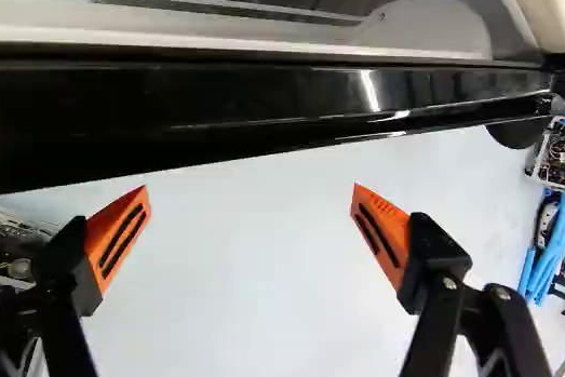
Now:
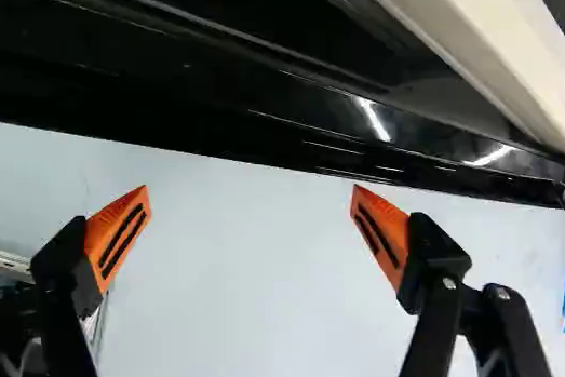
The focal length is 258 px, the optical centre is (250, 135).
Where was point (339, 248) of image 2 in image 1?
[314, 219]
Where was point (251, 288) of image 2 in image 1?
[224, 252]
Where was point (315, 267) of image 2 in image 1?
[290, 235]
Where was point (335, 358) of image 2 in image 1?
[302, 324]
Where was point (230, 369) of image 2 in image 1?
[199, 330]
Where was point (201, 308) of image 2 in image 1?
[173, 268]
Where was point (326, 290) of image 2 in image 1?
[298, 258]
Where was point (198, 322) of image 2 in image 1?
[169, 282]
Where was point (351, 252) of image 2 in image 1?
[325, 223]
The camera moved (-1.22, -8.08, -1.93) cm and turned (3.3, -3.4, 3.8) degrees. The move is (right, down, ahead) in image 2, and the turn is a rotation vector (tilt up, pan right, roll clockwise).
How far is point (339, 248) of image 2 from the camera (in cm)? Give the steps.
Same point in image 1: (314, 219)
Lens distortion: small
Corrected for the turn = (314, 219) rotated by (-3.3, 3.4, -3.8) degrees = (338, 232)
Shift in y = 232 - 248 = -16 px
Pixels from centre = 232 - 135 = 97 px
Depth = (focal length * move down - pixels from centre * move ahead) / shift = (258 * (-8.08) - 97 * (-1.93)) / (-16) = (-2084.64 - (-187.21)) / (-16) = -1897.43 / (-16) = 118.6 cm
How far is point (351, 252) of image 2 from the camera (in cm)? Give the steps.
Same point in image 1: (325, 223)
Lens distortion: small
Corrected for the turn = (325, 223) rotated by (-3.3, 3.4, -3.8) degrees = (350, 236)
Shift in y = 236 - 252 = -16 px
Pixels from centre = 236 - 135 = 101 px
Depth = (focal length * move down - pixels from centre * move ahead) / shift = (258 * (-8.08) - 101 * (-1.93)) / (-16) = (-2084.64 - (-194.93)) / (-16) = -1889.71 / (-16) = 118.1 cm
